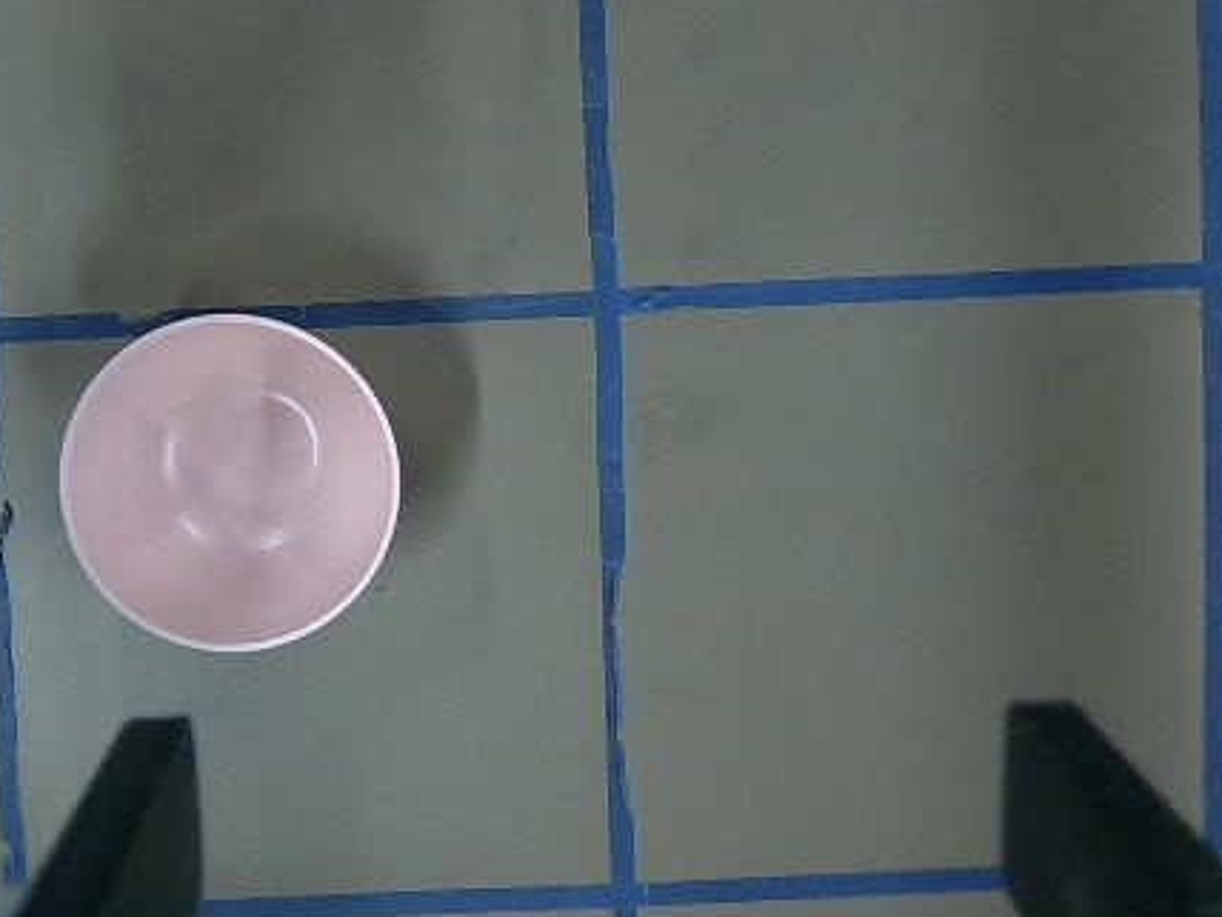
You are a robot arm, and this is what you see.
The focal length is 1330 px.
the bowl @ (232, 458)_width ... 11.7 cm
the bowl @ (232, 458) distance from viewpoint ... 51.8 cm
